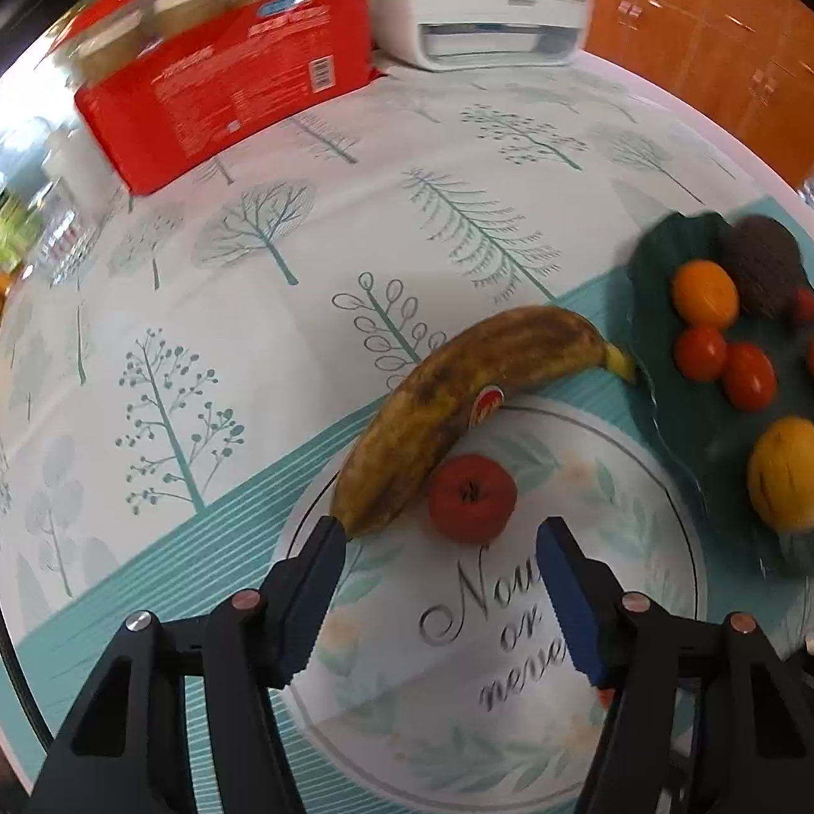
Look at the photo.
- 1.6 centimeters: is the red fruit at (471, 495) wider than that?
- Yep
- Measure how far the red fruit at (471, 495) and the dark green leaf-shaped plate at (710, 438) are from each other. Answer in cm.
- Approx. 12.5 centimeters
